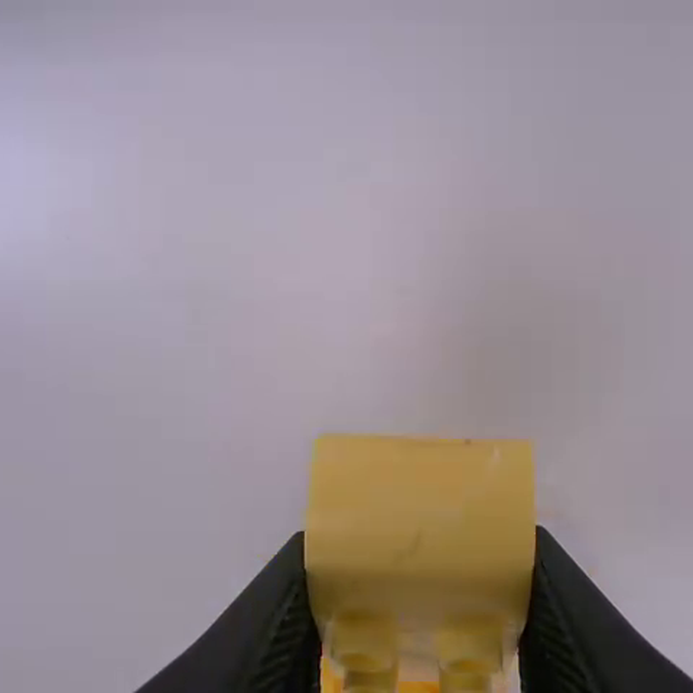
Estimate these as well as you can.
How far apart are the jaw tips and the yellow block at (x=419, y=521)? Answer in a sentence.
The yellow block at (x=419, y=521) sits 2 centimetres from the gripper's fingertips.

